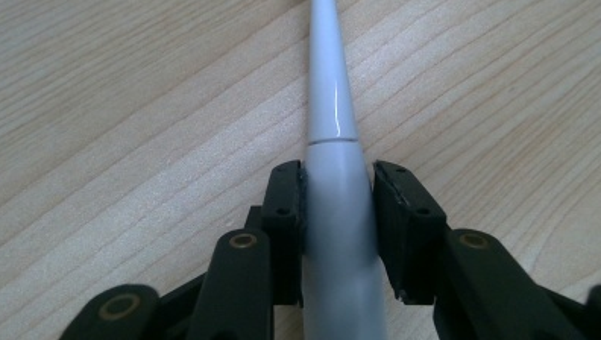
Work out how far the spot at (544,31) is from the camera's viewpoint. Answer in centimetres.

12

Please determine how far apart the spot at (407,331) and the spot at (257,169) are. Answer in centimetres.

8

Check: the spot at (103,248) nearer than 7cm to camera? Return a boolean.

false

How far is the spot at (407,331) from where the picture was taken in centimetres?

11

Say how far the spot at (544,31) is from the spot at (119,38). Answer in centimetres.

15

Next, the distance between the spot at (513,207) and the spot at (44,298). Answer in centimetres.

16

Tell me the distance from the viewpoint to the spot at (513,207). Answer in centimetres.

12

